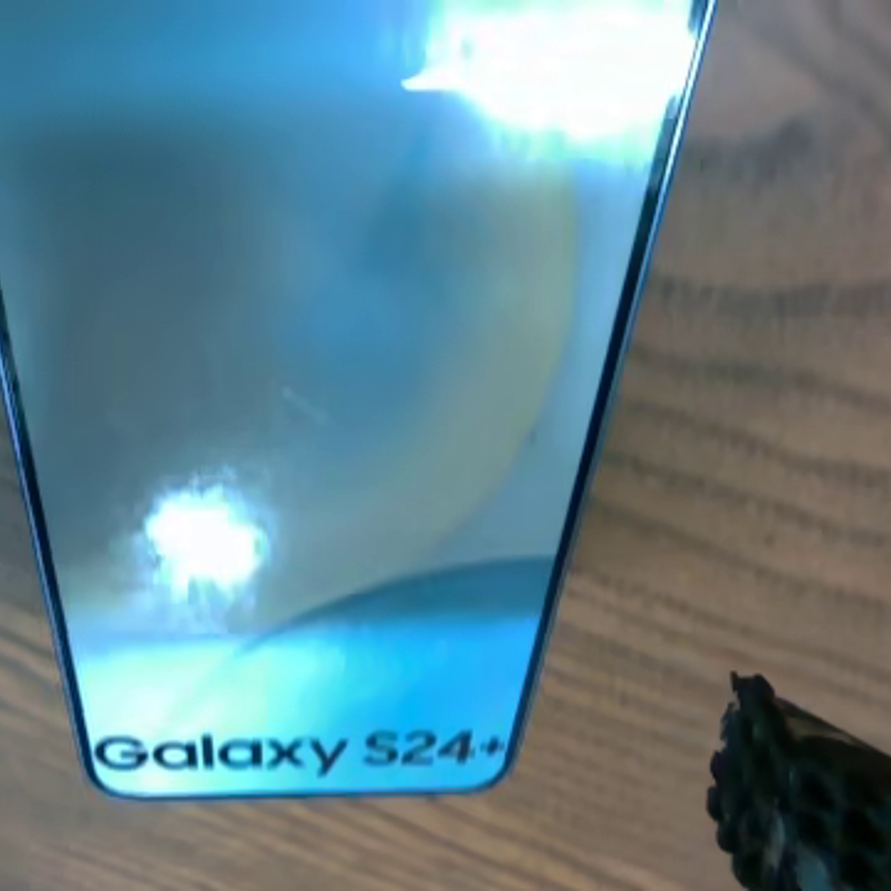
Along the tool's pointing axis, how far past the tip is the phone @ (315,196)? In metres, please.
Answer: 0.017
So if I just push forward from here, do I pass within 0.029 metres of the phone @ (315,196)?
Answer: nope
